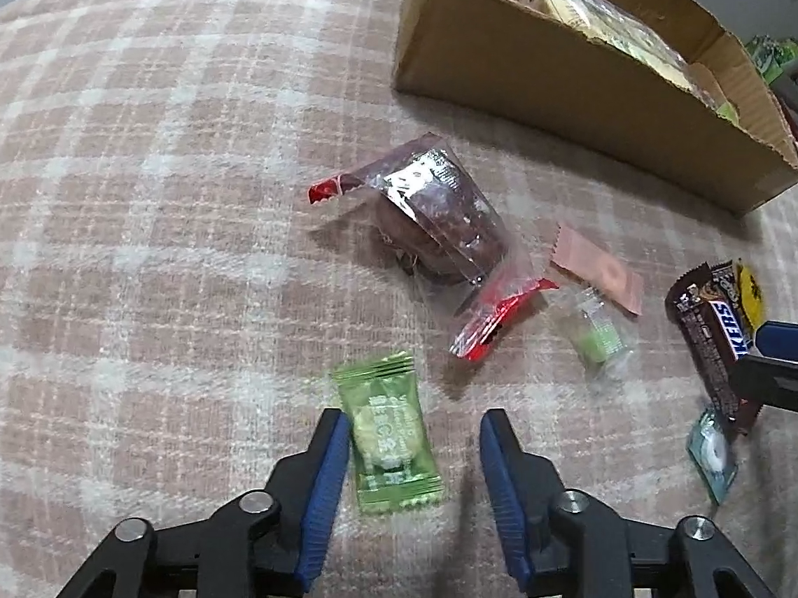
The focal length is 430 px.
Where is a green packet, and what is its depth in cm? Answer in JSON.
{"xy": [393, 464], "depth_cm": 12.4}
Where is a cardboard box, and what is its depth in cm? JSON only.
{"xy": [471, 48], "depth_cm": 14.6}
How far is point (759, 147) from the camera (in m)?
0.16
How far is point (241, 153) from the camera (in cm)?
14.5
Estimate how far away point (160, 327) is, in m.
0.12
